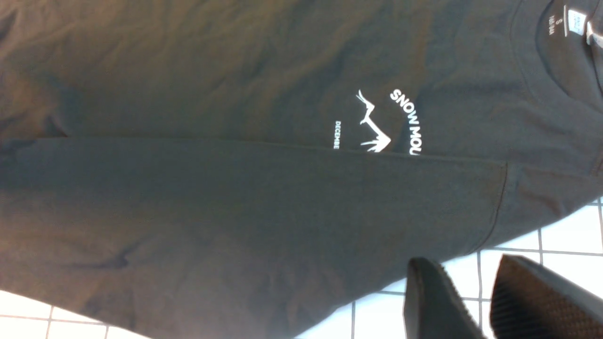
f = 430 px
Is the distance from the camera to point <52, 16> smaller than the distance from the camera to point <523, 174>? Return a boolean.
false
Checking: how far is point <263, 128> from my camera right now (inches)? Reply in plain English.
Somewhere near 14.2 in.
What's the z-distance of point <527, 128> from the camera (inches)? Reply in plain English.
Approximately 13.9 in.
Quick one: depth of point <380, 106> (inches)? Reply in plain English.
It's about 14.3 in away.
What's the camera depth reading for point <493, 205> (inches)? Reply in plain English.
Around 13.3 in.
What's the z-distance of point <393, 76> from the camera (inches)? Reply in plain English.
About 14.6 in from the camera.
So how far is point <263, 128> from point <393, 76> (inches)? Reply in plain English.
It comes to 4.8 in.
